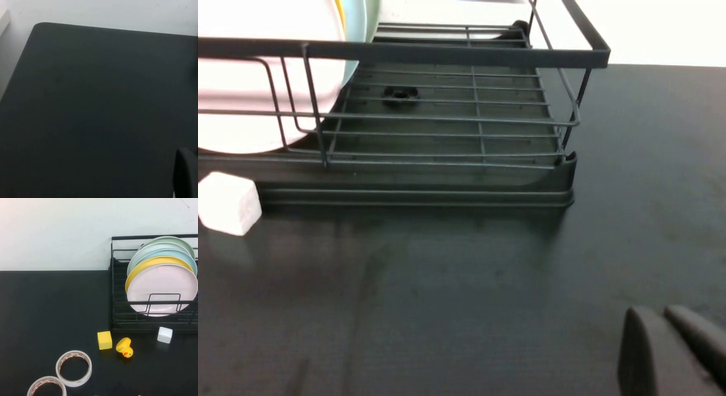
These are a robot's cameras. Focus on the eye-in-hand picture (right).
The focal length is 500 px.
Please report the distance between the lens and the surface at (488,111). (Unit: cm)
51.8
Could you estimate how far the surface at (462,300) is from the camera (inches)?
13.6
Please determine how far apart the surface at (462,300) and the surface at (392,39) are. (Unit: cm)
41.7
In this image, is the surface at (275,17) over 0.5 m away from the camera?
No
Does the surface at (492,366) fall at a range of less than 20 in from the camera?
Yes
